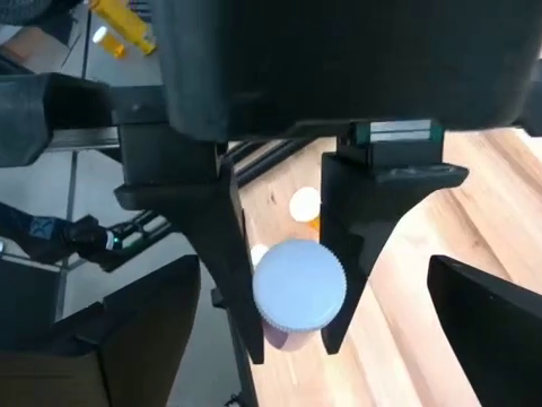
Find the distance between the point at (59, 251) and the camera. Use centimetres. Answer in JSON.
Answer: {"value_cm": 62.1}
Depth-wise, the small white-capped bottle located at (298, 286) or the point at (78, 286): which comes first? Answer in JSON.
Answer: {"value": "small white-capped bottle located at (298, 286)"}
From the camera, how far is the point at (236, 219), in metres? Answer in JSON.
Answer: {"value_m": 0.106}
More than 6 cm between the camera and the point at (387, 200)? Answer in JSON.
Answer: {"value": true}
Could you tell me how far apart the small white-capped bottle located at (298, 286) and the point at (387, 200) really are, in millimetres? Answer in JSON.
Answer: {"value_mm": 37}
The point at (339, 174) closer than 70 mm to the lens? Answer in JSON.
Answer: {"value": false}
